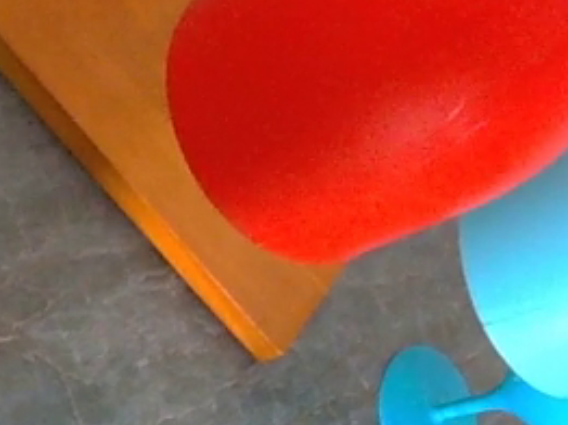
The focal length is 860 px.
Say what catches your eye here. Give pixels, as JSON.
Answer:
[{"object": "red glass", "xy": [419, 46]}]

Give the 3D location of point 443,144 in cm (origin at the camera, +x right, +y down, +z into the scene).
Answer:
(3.1, -1.3, 16.6)

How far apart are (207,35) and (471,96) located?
64mm

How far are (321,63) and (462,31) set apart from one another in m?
0.03

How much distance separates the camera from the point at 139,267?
15.37 inches

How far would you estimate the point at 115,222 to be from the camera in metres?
0.39

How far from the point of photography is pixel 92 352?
36.3 cm

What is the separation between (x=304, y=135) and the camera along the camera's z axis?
179 mm

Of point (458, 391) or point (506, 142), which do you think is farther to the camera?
point (458, 391)

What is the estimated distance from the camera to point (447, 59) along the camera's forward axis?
157mm

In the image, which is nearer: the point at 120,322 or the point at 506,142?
the point at 506,142

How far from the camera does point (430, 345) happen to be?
490mm

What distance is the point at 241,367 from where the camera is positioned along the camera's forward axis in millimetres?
406

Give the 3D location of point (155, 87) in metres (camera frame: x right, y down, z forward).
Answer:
(-0.060, -0.059, 0.402)

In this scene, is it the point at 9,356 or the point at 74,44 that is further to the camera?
the point at 74,44

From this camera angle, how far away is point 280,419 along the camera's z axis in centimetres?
41.1

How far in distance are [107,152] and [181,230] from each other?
0.05 meters

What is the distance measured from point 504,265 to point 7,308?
0.669 ft
